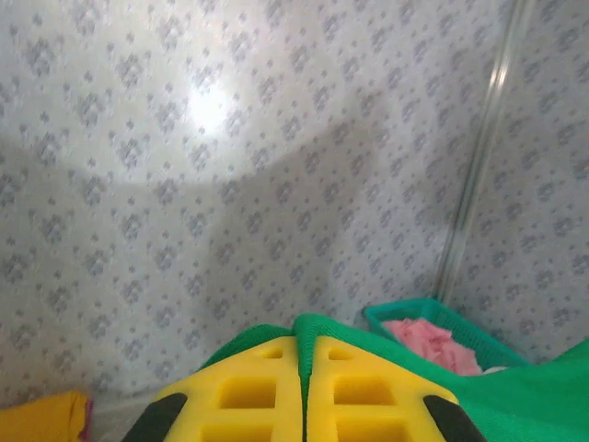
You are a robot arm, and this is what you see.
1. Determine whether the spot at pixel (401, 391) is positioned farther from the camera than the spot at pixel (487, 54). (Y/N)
N.
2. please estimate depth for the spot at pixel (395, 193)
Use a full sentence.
Along the camera's viewing axis, the spot at pixel (395, 193) is 89.2 centimeters out.
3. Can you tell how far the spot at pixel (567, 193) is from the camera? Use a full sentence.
The spot at pixel (567, 193) lies at roughly 77.5 centimeters from the camera.
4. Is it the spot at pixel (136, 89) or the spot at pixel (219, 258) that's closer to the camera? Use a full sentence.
Between the spot at pixel (136, 89) and the spot at pixel (219, 258), the lens is nearest to the spot at pixel (136, 89).
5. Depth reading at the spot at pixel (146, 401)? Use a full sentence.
From the lens, the spot at pixel (146, 401) is about 71.9 centimeters away.
